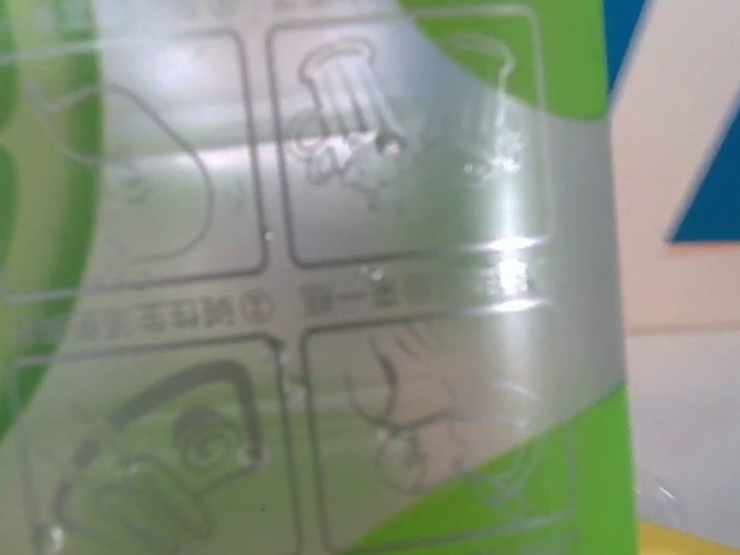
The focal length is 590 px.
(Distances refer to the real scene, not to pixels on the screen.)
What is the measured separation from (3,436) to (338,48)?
45 millimetres

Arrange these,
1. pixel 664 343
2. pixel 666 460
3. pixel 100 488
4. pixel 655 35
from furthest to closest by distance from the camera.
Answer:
1. pixel 664 343
2. pixel 666 460
3. pixel 655 35
4. pixel 100 488

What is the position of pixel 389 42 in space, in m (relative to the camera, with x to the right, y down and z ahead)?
(0.002, -0.021, 0.053)

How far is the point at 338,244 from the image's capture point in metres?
0.053

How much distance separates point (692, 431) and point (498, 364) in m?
0.642

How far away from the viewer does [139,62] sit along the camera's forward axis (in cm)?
5.1

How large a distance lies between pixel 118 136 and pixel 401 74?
0.084ft

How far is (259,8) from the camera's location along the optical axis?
0.052m

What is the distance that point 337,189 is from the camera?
5.3cm

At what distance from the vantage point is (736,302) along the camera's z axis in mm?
721

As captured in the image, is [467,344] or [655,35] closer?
[467,344]

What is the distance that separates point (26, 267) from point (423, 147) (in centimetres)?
3.7

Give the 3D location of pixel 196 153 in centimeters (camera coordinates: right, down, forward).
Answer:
(-1.5, -1.1, 5.2)

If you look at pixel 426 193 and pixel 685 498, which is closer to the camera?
pixel 426 193

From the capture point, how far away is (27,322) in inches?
1.98

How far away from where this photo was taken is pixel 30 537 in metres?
0.050

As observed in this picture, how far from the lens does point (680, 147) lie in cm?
56.7

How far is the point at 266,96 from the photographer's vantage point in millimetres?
52

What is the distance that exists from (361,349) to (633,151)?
22.65 inches

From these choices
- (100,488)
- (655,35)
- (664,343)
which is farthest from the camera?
(664,343)

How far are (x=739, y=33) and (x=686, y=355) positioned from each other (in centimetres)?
35.1

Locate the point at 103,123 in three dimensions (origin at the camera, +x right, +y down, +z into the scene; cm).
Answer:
(-2.3, -1.4, 5.1)

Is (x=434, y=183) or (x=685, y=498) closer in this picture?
(x=434, y=183)
